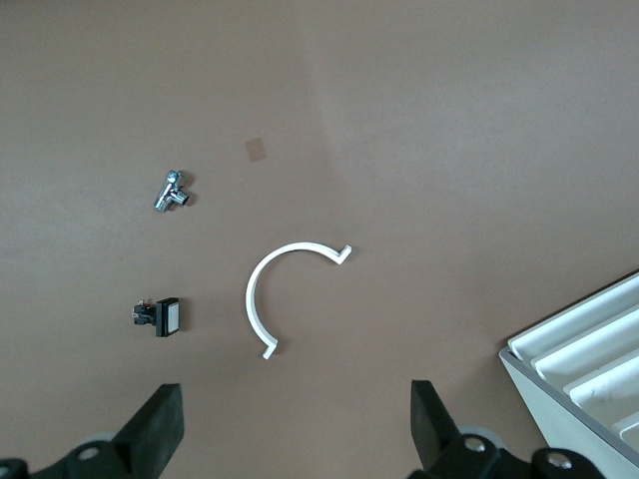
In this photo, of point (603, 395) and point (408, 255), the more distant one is point (408, 255).
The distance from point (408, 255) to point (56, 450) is 0.599 m.
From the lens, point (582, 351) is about 0.475 m away.
